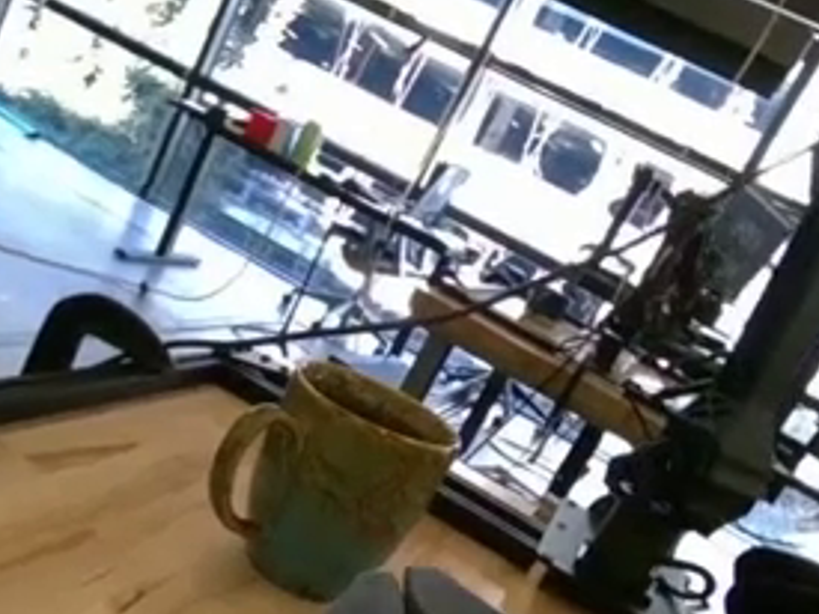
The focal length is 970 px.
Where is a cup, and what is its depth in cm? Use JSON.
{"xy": [358, 448], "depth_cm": 49.8}
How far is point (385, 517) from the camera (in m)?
0.514
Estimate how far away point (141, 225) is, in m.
4.747
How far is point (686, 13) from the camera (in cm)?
411.8
